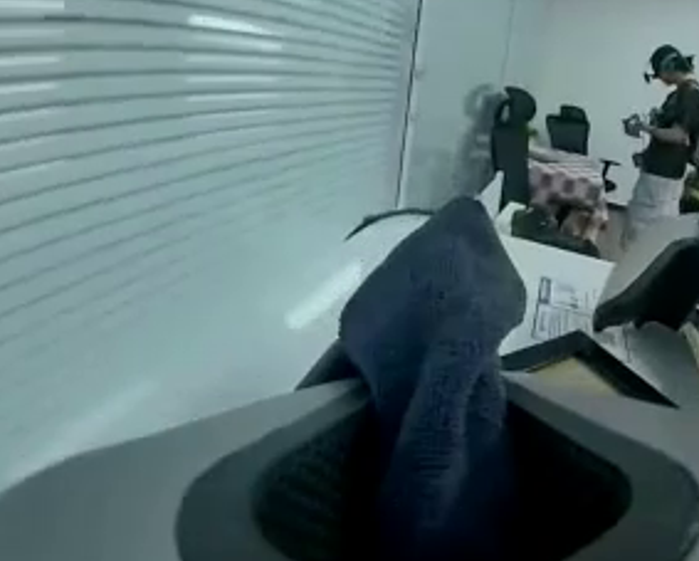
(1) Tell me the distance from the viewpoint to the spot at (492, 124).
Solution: 163.6 centimetres.
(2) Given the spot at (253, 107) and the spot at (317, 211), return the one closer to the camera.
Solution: The spot at (253, 107).
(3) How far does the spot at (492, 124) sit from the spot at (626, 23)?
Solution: 268.5 centimetres.
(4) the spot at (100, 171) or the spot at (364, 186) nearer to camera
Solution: The spot at (100, 171).
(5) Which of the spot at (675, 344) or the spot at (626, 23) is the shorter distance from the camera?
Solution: The spot at (675, 344).
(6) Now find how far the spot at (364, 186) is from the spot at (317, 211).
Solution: 15.5 centimetres.
